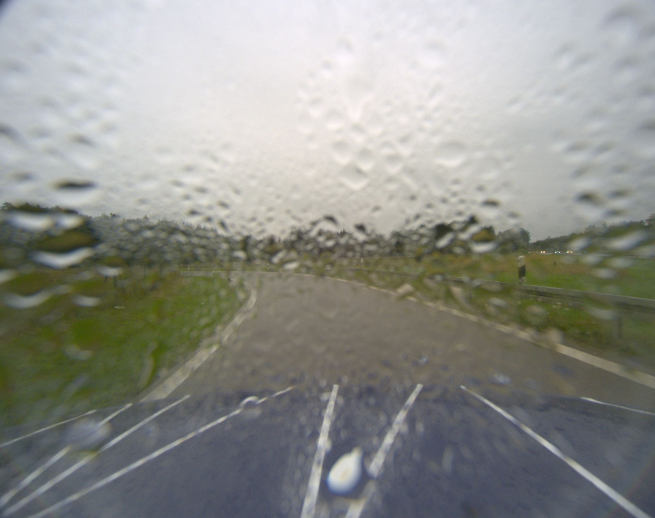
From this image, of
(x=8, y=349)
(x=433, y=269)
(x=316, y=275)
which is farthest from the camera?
(x=316, y=275)

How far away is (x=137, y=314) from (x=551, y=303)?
411 inches

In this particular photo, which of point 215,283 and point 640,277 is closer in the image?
point 640,277

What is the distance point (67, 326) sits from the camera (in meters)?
5.97

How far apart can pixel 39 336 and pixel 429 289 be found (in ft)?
37.6

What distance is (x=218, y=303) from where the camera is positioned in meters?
9.99

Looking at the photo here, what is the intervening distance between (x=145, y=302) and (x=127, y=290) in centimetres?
98

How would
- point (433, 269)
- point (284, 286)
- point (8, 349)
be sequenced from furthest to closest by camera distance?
point (433, 269)
point (284, 286)
point (8, 349)

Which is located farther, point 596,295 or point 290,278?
point 290,278

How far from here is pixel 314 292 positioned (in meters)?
11.8

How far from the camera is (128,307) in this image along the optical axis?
316 inches

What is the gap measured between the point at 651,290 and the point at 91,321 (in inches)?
635

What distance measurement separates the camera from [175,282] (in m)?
15.7

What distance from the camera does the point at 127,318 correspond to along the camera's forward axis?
7.22m

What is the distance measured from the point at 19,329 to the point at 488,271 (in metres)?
19.5

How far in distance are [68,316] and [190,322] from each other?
2547 millimetres

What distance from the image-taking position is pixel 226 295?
41.0ft

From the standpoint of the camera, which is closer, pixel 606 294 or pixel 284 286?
pixel 606 294

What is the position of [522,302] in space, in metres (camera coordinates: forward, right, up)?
(4.92, 4.00, -0.88)

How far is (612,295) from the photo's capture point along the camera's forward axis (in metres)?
6.82

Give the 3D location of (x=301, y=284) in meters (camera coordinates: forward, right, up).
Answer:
(15.84, -1.63, -1.60)

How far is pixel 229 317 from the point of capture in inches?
308

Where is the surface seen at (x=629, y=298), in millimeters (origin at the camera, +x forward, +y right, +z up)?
(6273, 8041, -1053)
